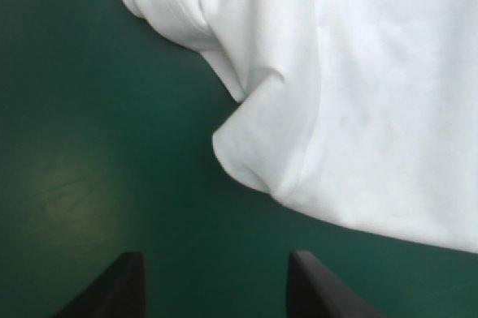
My fingers reach the white cloth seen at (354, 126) once I move 2.8 inches to the right, 0.9 inches up and 4.0 inches forward.
